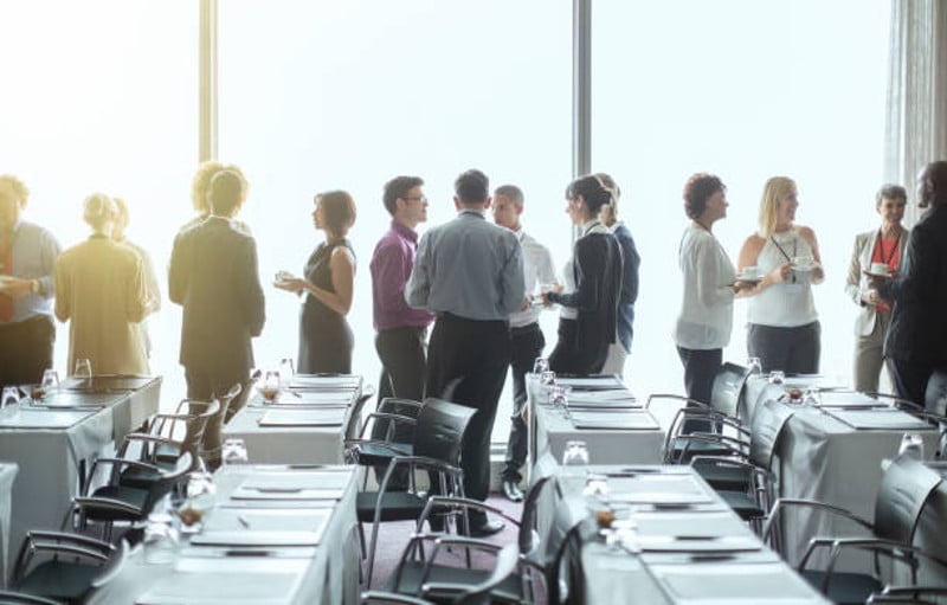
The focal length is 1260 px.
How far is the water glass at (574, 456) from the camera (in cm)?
376.8
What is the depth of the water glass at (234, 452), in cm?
383.2
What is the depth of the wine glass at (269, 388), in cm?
544.5
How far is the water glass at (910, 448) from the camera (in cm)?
392.4
